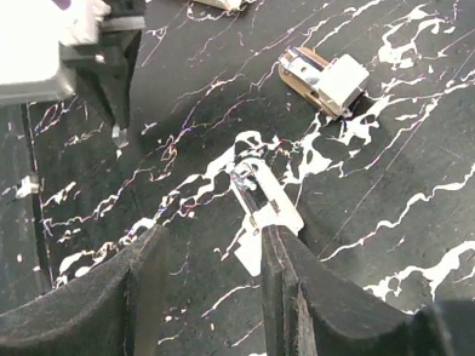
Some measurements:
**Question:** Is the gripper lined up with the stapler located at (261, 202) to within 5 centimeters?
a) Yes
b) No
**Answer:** b) No

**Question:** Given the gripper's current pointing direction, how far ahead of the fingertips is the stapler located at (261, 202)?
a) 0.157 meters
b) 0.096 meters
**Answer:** b) 0.096 meters

